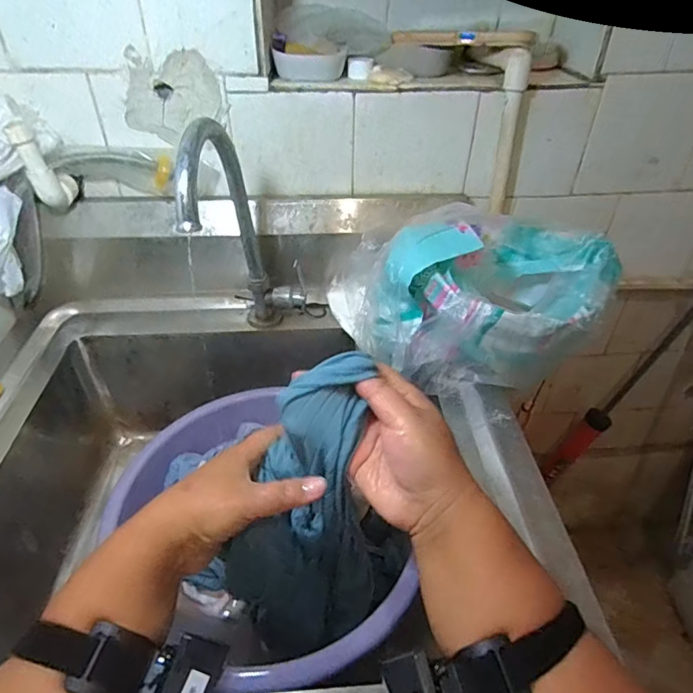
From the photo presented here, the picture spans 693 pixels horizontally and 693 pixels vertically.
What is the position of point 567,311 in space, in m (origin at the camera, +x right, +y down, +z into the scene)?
(0.242, -0.039, 0.540)

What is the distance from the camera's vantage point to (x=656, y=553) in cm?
117.0

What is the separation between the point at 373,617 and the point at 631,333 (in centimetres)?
68.7

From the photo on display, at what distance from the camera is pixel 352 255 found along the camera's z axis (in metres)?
0.632

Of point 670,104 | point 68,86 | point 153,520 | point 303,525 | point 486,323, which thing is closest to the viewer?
point 153,520

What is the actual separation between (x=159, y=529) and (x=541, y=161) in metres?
0.633

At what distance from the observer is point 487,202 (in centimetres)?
68.9

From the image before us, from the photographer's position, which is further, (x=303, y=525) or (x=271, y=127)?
(x=271, y=127)

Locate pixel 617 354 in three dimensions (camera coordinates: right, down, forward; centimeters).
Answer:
(48.9, 1.4, 88.9)

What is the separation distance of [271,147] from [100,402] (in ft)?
1.357

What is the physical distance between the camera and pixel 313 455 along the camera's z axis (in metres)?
0.368

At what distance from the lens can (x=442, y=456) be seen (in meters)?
0.328

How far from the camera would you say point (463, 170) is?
659 millimetres

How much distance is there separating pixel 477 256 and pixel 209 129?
13.21 inches

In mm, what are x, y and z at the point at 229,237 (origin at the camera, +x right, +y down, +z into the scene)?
(-156, -145, 655)

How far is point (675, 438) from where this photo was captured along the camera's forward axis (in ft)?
3.483

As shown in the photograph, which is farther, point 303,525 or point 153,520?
point 303,525

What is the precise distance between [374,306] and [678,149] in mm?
477

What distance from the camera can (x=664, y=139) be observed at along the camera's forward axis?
658 mm

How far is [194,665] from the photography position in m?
0.301

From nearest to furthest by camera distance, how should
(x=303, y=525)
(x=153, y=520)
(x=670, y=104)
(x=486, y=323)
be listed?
(x=153, y=520) < (x=303, y=525) < (x=486, y=323) < (x=670, y=104)

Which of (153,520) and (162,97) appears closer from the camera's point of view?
(153,520)

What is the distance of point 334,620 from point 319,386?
9.80 inches
